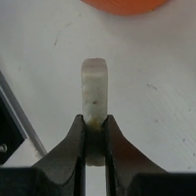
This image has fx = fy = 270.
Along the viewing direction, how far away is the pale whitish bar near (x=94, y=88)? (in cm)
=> approx. 11.8 cm
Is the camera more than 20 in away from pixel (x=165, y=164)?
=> nope
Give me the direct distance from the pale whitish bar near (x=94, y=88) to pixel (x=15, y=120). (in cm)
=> approx. 33.8 cm
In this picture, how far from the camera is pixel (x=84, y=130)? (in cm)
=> approx. 12.0 cm
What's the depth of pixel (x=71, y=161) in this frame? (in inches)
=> approx. 3.3 in
